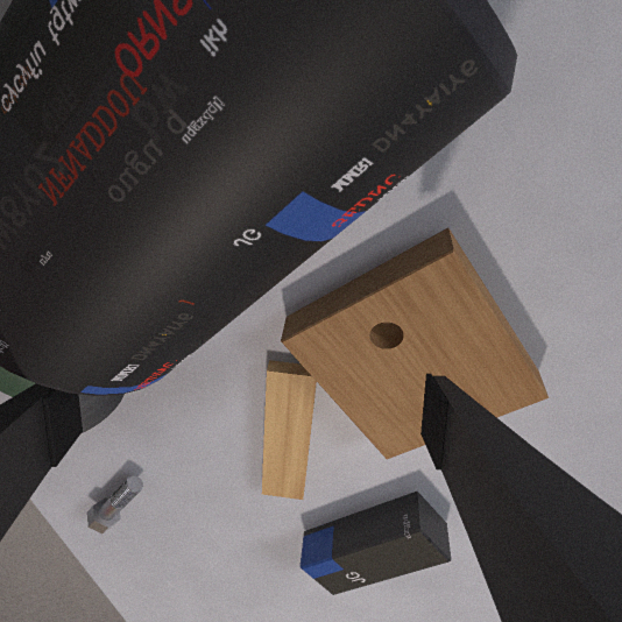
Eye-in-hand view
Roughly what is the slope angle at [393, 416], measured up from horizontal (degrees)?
0 deg

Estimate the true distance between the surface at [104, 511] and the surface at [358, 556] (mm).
115 millimeters

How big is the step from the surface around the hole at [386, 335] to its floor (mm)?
7 millimeters

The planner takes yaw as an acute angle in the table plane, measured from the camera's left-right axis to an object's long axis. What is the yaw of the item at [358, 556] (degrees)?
37 deg

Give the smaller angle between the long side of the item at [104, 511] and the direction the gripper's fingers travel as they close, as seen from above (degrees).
54 deg

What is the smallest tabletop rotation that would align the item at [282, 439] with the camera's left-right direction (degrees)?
86 deg

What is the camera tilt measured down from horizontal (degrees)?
55 deg

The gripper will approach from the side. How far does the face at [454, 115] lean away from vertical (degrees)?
39 deg

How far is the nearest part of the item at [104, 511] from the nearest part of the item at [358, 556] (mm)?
76 millimeters

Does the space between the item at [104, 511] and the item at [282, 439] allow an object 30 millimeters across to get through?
Yes

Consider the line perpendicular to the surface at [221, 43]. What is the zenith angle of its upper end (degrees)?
7 deg

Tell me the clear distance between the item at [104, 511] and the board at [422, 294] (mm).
106 millimeters

